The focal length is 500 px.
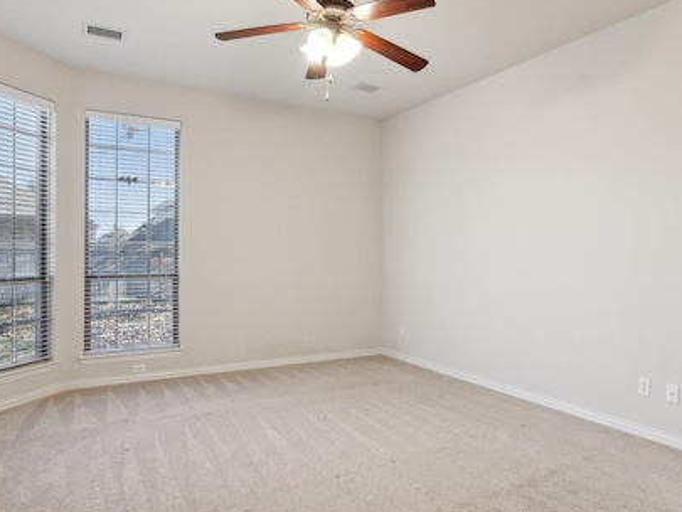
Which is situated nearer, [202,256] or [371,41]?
[371,41]

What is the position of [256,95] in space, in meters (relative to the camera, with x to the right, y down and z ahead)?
(-0.92, -1.76, 5.52)

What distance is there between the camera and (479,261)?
4.98 meters

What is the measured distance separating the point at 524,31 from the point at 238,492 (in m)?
3.76

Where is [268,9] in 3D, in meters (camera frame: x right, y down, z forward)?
(-0.50, -1.72, 3.52)

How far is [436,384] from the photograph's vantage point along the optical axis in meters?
4.92

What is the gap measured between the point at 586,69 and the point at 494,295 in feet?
6.91

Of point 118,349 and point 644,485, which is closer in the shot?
point 644,485

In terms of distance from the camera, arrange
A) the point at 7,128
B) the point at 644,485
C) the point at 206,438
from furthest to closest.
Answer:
the point at 7,128 > the point at 206,438 > the point at 644,485

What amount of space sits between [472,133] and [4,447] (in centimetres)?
468

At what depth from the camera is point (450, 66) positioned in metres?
4.57

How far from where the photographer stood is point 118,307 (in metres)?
5.08

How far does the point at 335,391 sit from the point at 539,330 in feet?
6.30

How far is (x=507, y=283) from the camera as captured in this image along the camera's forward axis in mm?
4642

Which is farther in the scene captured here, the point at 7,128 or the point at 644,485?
the point at 7,128

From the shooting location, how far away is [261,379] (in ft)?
16.9

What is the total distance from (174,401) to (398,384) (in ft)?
6.83

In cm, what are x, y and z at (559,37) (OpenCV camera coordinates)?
(174, -173, 394)

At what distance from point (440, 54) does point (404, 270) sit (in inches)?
103

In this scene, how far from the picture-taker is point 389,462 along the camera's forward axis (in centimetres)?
310

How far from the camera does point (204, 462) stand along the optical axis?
10.3 ft

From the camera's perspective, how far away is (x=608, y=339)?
374cm

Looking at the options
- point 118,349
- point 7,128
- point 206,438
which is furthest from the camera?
point 118,349
